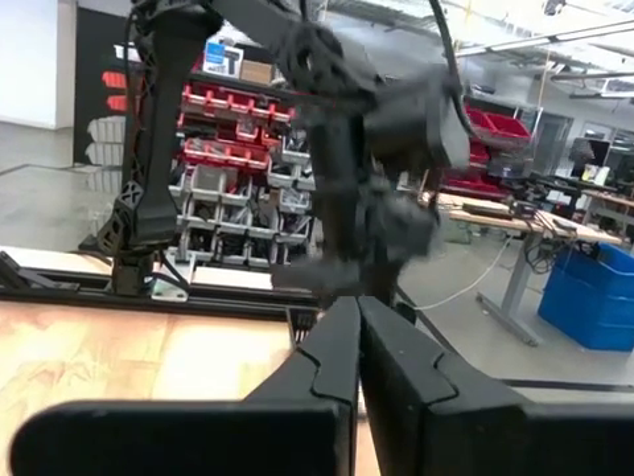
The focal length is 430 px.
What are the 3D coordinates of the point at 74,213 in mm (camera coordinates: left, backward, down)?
(1889, -3289, -190)

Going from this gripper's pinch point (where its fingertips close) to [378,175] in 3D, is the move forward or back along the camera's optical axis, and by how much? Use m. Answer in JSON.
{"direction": "forward", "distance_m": 0.251}

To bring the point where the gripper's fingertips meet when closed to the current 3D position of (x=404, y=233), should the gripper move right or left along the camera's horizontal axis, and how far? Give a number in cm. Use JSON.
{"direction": "right", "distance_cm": 6.3}

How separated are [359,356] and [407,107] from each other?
280 mm

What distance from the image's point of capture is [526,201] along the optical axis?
9.444 feet

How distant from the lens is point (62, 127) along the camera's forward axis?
5.53m

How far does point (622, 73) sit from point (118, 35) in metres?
5.62

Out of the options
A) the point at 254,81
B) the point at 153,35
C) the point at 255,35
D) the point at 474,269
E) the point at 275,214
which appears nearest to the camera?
the point at 255,35

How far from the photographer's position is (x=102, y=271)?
26.64 inches

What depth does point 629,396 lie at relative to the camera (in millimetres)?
2365

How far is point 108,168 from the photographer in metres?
2.50

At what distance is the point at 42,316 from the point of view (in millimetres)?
553

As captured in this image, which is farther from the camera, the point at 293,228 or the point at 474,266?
the point at 474,266

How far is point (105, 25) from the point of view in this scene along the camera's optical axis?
396.7cm

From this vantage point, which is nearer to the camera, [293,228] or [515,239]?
[293,228]

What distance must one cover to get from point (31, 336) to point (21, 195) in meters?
3.67

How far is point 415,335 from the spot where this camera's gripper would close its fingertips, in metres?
0.03

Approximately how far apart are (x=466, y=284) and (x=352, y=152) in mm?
3437

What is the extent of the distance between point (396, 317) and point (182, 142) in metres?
2.20

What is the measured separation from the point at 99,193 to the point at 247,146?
1.07 m

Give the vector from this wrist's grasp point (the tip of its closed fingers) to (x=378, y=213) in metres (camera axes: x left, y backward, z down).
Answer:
(-0.042, -0.252, -0.040)

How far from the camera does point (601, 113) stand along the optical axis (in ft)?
16.94

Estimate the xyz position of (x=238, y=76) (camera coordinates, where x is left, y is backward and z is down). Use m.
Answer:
(0.386, -2.092, -0.796)

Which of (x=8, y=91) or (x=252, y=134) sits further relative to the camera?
(x=8, y=91)

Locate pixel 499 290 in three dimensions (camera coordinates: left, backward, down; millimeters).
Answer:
(-1514, -3524, 432)

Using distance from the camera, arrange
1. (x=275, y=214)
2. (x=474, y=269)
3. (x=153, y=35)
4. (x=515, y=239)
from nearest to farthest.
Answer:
(x=153, y=35) → (x=275, y=214) → (x=474, y=269) → (x=515, y=239)

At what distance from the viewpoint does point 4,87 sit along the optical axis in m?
5.13
